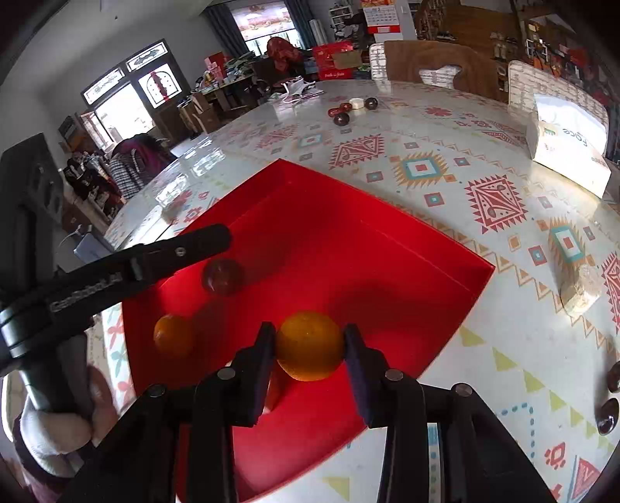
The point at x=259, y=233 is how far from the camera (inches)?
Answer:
Looks like 9.0in.
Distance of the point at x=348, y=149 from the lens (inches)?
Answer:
The point at x=348, y=149 sits about 11.2in away.
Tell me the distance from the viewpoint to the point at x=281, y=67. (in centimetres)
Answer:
The depth is 242.5cm.
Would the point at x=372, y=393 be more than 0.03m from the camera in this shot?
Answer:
Yes.
